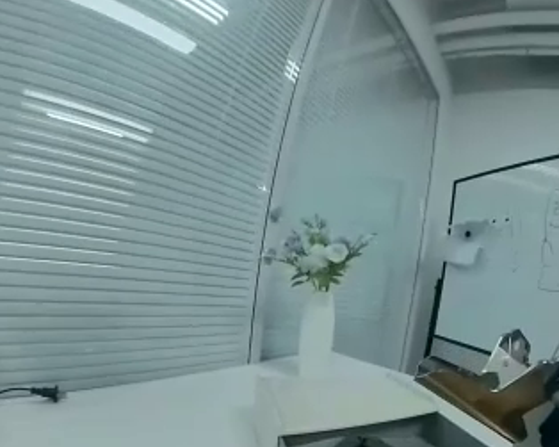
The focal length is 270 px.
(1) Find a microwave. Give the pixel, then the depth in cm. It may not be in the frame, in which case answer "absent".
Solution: absent
